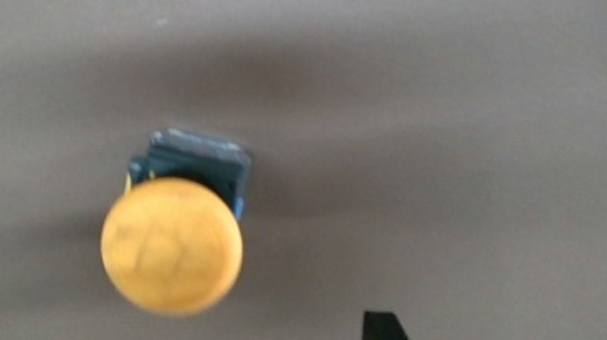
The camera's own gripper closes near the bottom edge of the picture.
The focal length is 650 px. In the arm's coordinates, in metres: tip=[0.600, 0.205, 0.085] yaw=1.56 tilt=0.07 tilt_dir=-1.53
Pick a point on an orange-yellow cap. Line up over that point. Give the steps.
Orange-yellow cap: at (170, 247)
Spot straight below the gripper: (183, 307)
Error right in the picture ~ -0.003 m
Error up in the picture ~ 0.017 m
Picture right, in the arm's axes = (cos(yaw), sin(yaw)) = (cos(1.56), sin(1.56)) = (0.011, 1.000)
Picture up, in the arm's axes = (-sin(yaw), cos(yaw)) = (-1.000, 0.011)
Move = error right * picture right + error up * picture up = -0.003 * (0.011, 1.000) + 0.017 * (-1.000, 0.011) = (-0.017, -0.003) m
New position = tip + move = (0.600, 0.205) + (-0.017, -0.003) = (0.583, 0.202) m
Distance to move = sqrt((-0.017)**2 + (-0.003)**2) = 0.017 m
Lined up to begin with (within 0.02 m)? 0.017 < 0.02, so yes
